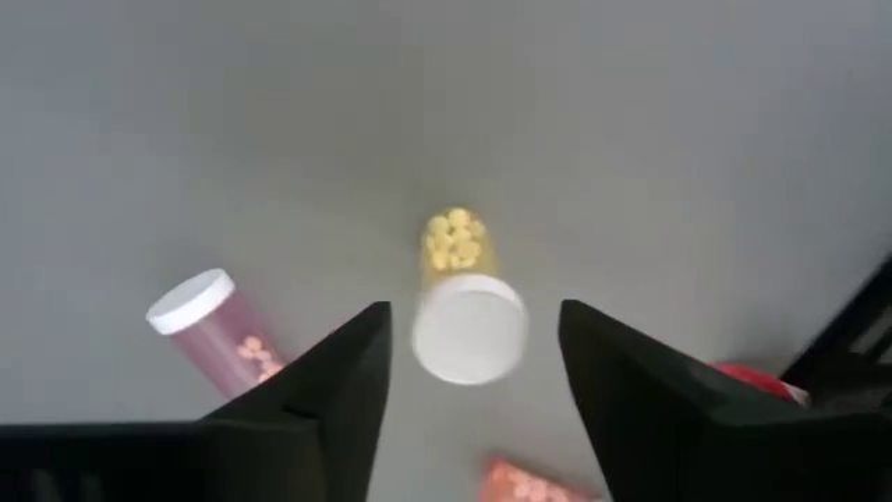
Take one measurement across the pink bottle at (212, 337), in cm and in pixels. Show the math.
Real span ≈ 2.7 cm
Endpoints: (186, 355), (251, 312)
Apparent span = sqrt((251 - 186)^2 + (355 - 312)^2) = 78 px
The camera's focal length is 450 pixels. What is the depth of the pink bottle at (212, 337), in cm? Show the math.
Depth = focal length * real span / apparent span = 450 * 2.7 / 78 = 15.6 cm
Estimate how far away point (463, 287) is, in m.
0.088
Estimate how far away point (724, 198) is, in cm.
14.0
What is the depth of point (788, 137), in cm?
13.2
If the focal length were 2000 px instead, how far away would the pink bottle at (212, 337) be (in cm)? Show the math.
Depth = focal length * real span / apparent span = 2000 * 2.7 / 78 = 69.2 cm
